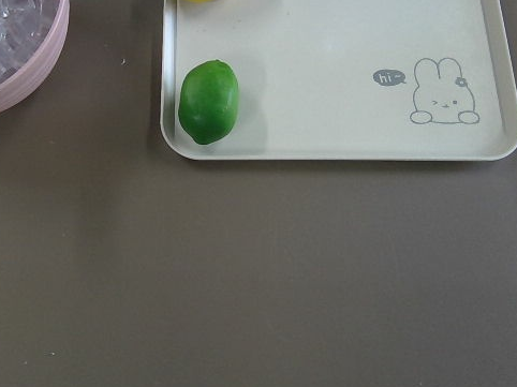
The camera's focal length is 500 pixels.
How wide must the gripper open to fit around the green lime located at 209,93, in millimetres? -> 47 millimeters
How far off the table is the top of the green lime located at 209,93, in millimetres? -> 48 millimeters
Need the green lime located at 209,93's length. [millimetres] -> 67 millimeters
